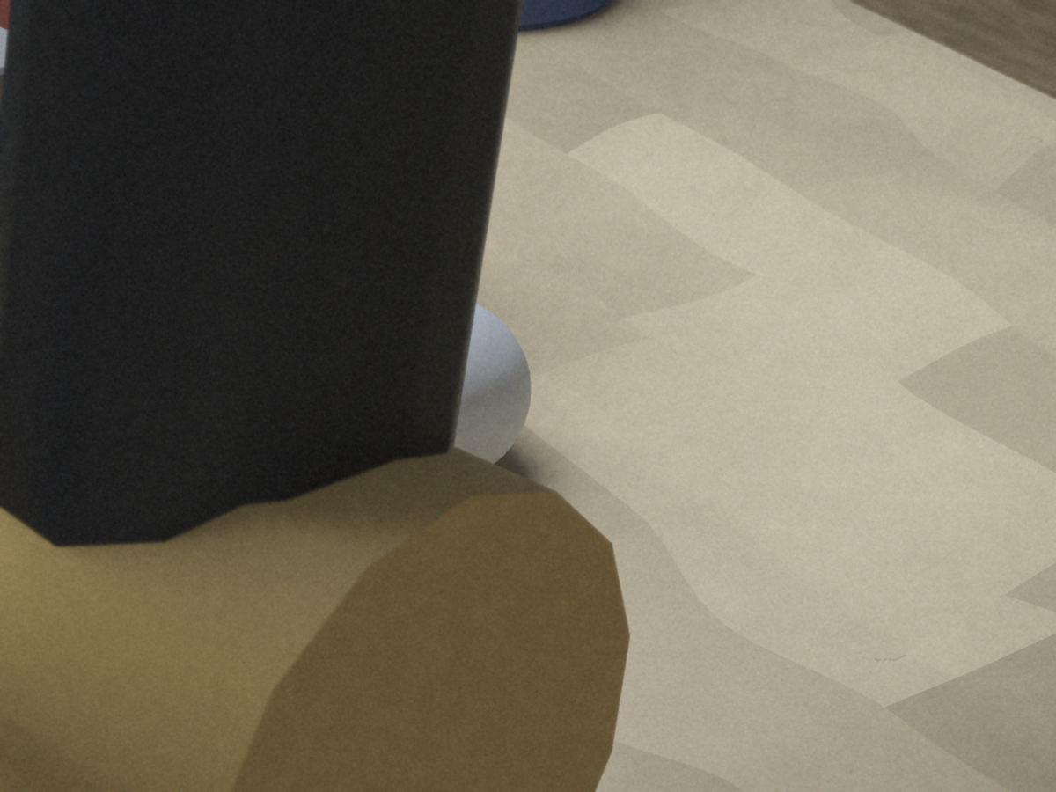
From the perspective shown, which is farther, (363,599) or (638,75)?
(638,75)

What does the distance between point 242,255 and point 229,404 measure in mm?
20

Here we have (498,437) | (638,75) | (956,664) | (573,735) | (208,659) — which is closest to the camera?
(208,659)

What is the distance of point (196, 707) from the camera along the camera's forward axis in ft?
0.98

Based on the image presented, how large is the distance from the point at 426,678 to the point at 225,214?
0.07 m

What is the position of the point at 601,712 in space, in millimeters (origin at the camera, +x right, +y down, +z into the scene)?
(11, 46, 357)

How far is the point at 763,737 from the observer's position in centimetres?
52.7

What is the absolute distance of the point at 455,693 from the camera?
0.33m

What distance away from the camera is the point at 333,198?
0.30 metres

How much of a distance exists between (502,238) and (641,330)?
0.07 m

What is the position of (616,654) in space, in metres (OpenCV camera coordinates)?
(0.013, 0.037, 0.355)

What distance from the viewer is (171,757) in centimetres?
29.9

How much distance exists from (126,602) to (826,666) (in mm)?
270

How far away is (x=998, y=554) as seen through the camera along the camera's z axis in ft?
1.92

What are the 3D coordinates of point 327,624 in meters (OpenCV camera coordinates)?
(-0.024, 0.028, 0.297)

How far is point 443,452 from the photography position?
33.2cm

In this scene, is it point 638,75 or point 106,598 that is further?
point 638,75

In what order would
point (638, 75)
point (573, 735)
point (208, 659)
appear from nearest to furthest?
point (208, 659) < point (573, 735) < point (638, 75)

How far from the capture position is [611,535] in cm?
59.4

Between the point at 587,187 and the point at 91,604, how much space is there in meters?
0.46

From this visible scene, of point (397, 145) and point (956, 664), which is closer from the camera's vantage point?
point (397, 145)

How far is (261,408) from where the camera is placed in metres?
0.31
